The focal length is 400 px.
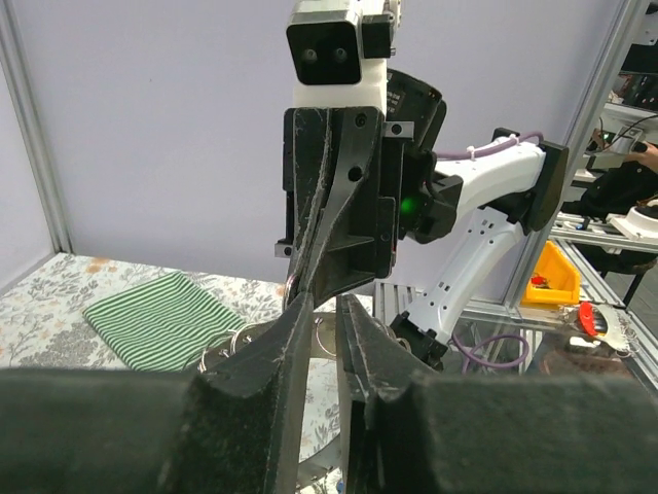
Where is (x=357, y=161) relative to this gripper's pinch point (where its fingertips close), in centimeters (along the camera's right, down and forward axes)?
(1.8, -6.8, 6.8)

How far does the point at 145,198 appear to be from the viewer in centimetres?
85.7

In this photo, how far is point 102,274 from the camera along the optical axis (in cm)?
83.2

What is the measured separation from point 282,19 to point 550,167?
0.493 metres

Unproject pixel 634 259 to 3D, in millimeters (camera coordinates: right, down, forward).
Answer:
(1049, 26, 1365)

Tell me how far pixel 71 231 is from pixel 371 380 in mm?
1044

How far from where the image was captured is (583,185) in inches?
57.15

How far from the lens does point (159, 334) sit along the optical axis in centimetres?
68.7

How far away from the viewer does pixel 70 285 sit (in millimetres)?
791

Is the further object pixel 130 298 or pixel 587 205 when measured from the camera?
pixel 587 205

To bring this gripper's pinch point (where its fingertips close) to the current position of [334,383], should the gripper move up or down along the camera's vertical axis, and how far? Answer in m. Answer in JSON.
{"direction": "down", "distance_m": 0.194}

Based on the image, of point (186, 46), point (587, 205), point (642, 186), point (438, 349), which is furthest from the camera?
point (587, 205)

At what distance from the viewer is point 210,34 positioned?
694 mm

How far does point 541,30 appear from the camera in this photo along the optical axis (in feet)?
2.131

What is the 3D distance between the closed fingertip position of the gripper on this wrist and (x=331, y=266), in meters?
0.063

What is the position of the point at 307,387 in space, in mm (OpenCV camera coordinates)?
(-37, 214, 634)

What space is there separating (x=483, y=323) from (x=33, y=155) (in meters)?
0.997

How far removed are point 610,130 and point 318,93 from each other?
94.9cm

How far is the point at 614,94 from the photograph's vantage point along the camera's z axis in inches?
33.67

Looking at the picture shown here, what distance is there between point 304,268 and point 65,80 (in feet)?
2.699

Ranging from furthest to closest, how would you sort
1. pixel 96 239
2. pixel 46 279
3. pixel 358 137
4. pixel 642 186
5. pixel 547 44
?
pixel 642 186
pixel 96 239
pixel 46 279
pixel 547 44
pixel 358 137

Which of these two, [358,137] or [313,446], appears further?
[313,446]

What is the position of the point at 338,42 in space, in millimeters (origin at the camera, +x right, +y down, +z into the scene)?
(4, -119, 225)

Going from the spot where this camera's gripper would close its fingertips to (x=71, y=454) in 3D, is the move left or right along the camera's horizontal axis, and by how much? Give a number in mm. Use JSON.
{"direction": "left", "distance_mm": 16}

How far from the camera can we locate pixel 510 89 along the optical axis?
69.5 cm

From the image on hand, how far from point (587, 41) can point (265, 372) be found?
810mm

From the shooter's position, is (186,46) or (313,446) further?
(186,46)
